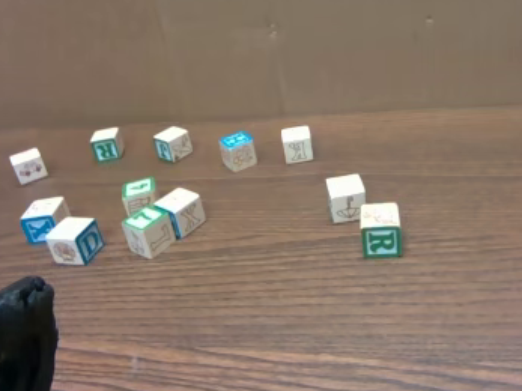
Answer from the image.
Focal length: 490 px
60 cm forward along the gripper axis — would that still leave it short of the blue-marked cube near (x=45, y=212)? No.
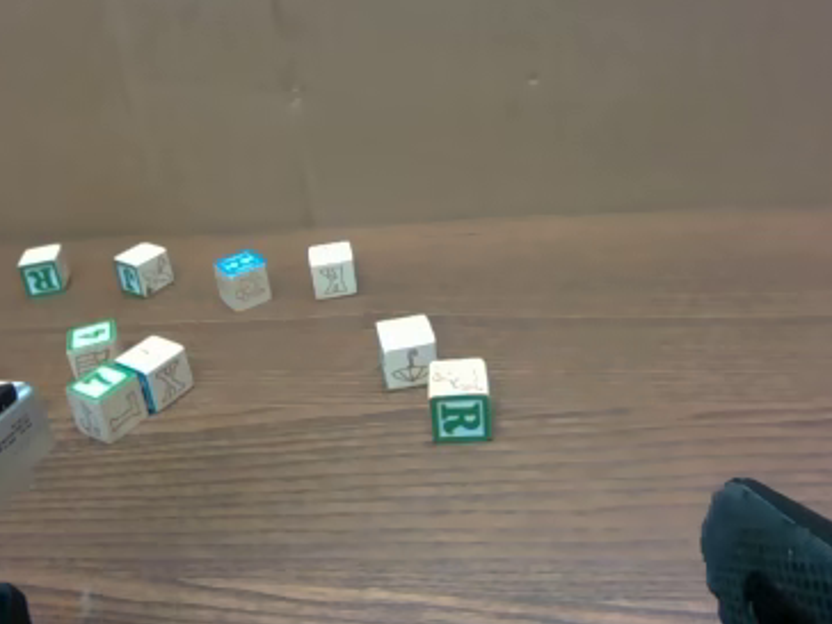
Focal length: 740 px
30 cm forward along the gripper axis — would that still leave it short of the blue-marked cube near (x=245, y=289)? Yes.
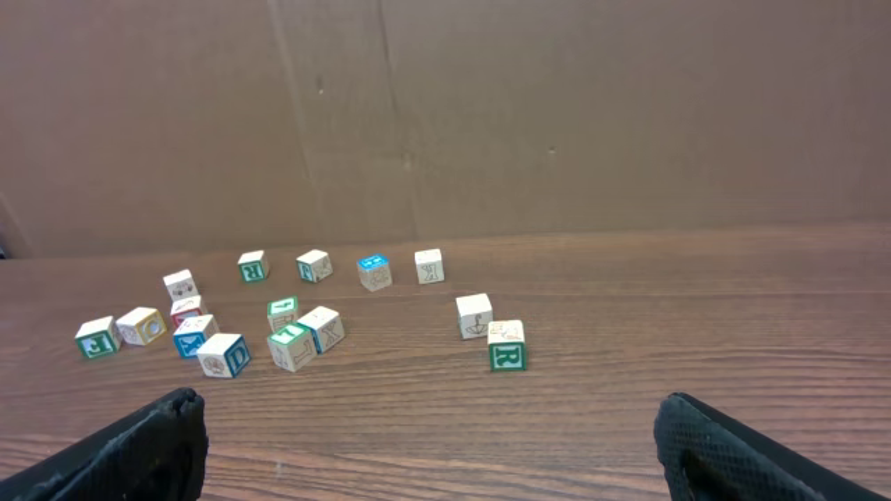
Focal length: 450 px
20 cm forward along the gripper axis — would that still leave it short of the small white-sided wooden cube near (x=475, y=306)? Yes.
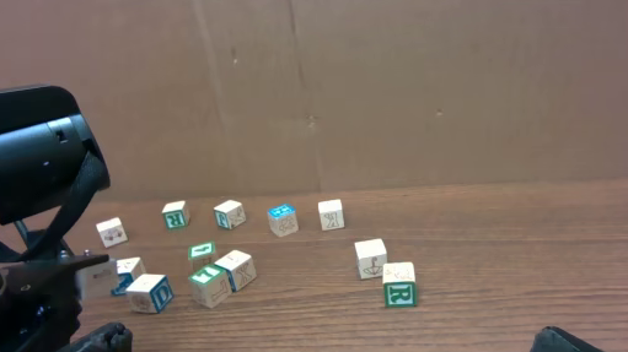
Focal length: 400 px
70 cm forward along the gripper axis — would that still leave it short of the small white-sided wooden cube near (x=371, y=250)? No.
